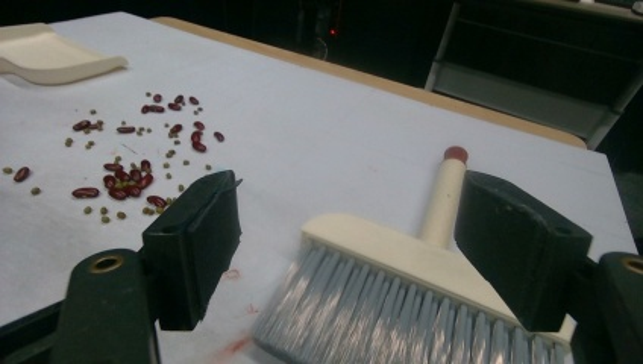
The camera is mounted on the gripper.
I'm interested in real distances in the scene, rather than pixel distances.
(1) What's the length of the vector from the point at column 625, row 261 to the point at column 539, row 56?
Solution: Just about 1.673 m.
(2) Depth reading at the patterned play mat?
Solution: There isn't a patterned play mat in this view.
